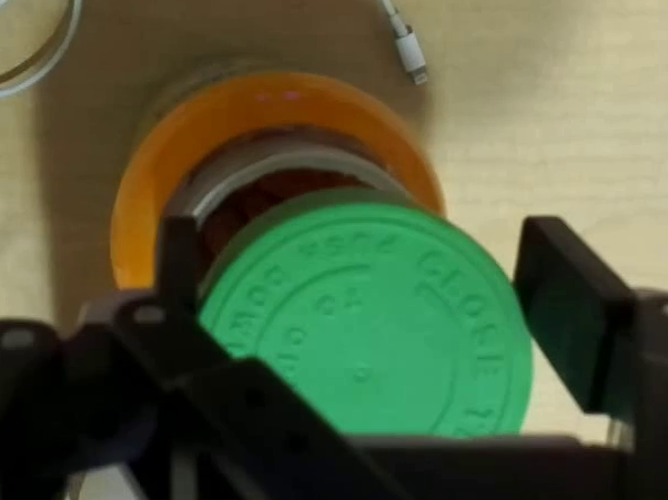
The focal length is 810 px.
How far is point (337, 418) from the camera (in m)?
0.17
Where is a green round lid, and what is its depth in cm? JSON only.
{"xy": [361, 294], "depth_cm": 16.3}
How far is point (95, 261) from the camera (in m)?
0.36
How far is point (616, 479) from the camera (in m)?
0.09
